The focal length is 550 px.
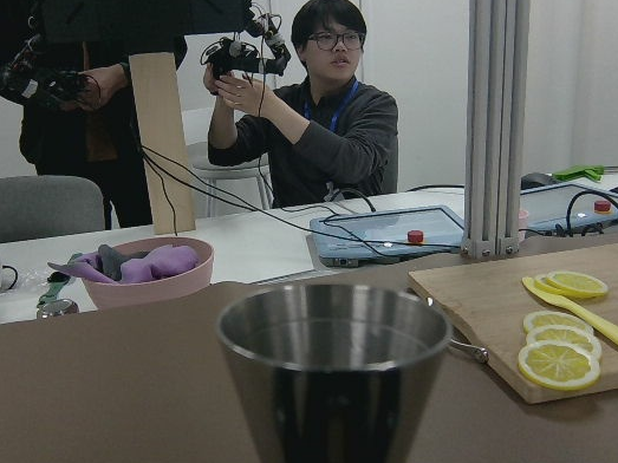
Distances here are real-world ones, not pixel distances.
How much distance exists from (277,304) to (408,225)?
988 millimetres

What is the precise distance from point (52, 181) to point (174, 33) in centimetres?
46.3

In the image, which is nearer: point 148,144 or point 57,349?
point 57,349

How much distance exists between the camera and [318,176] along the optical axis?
1.465m

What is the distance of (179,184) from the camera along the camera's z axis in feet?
3.942

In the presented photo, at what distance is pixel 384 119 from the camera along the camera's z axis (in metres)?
1.422

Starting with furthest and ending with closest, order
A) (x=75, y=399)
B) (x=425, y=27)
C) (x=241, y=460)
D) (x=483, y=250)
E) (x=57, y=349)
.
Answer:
(x=425, y=27), (x=483, y=250), (x=57, y=349), (x=75, y=399), (x=241, y=460)

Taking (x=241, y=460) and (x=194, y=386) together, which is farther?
(x=194, y=386)

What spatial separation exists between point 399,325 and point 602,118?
2.713 metres

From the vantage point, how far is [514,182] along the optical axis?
69.3cm

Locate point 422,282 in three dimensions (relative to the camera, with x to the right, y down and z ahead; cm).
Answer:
(12.5, 5.7, 61.7)

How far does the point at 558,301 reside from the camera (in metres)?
0.546

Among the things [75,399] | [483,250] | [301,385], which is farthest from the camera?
[483,250]

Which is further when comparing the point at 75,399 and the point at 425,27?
the point at 425,27

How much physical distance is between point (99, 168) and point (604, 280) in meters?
1.335

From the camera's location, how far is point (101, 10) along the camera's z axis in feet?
3.479

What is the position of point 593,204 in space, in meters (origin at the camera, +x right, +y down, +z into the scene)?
(0.582, -0.055, 1.152)

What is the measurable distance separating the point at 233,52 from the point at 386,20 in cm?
152.5

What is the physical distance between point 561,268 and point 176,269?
494 millimetres

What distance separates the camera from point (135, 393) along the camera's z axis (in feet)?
1.558

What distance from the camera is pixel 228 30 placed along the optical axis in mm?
1140

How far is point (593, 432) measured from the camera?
0.405 metres

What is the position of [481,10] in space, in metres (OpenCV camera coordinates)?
(0.192, -0.247, 0.615)
